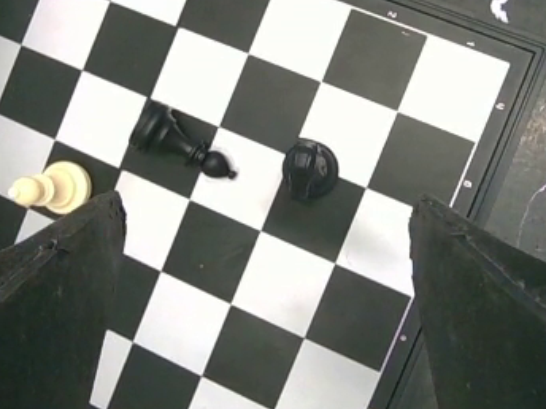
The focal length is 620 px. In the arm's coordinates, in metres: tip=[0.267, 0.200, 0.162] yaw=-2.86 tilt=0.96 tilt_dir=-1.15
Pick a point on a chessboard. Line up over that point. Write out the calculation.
Chessboard: at (65, 3)
Spot straight below the gripper: (319, 198)
Offset right in the image ≈ -0.124 m
Offset up in the image ≈ 0.091 m
Image right, in the arm's axes = (cos(yaw), sin(yaw)) = (cos(-2.86), sin(-2.86)) = (-0.961, -0.278)
Image up, in the arm's axes = (-sin(yaw), cos(yaw)) = (0.278, -0.961)
Move = offset right * image right + offset up * image up = -0.124 * (-0.961, -0.278) + 0.091 * (0.278, -0.961) = (0.144, -0.053) m
New position = tip + move = (0.267, 0.200) + (0.144, -0.053) = (0.411, 0.147) m
Length of the move = sqrt(0.144^2 + (-0.053)^2) = 0.153 m
Already lined up (within 0.02 m)? 0.153 >= 0.02, so no
